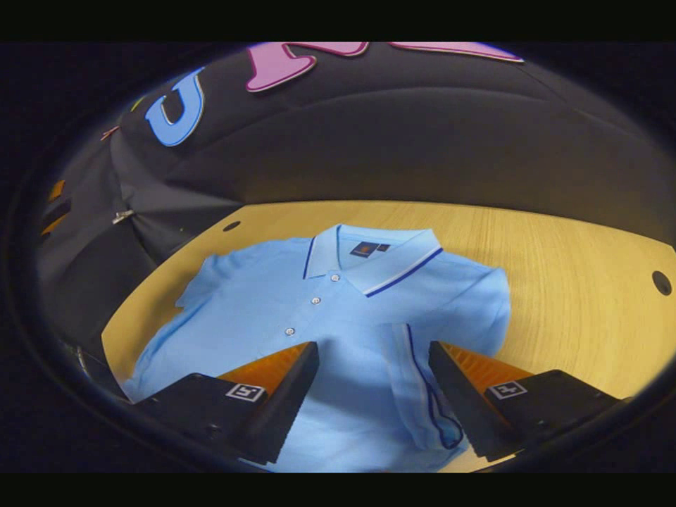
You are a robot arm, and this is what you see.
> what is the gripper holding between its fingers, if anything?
nothing, it looks open and empty
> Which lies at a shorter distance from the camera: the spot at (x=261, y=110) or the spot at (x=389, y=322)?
the spot at (x=389, y=322)
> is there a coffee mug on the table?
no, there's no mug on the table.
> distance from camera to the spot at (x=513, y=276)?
18.6 cm
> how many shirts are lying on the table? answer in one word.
one
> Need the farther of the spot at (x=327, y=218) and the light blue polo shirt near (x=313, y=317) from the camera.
the spot at (x=327, y=218)
